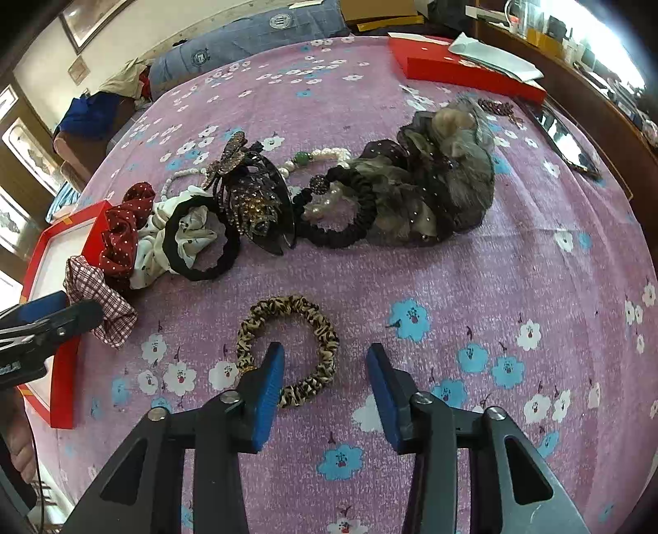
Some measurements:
Q1. Estimate the distance between the camera and the point at (198, 256). Report lengths in meters.
A1. Estimated at 0.170 m.

Q2. closest to cam between the point at (511, 163) and the point at (493, 284)?
A2. The nearer one is the point at (493, 284).

Q3. Checking: how far is the point at (347, 454) from my camera right now, in meters?
A3. It's about 0.107 m away.

Q4. Find the distance between the point at (432, 118) and the camera. Report lengths in meters.
A4. 0.116 m, roughly.

Q5. does the point at (433, 303) sit further than 0.1 m away from the lens
Reply YES or NO.
A5. YES.

Q6. Quick one: depth of the point at (376, 433), in meters?
A6. 0.110 m or so.

Q7. What's the as-the-crow-flies distance from the point at (511, 163) to the point at (433, 303), in meters?
A7. 0.168 m

Q8. Taking depth into account, what's the distance between the point at (198, 256) and the point at (493, 284), in meters?
A8. My estimate is 0.202 m.

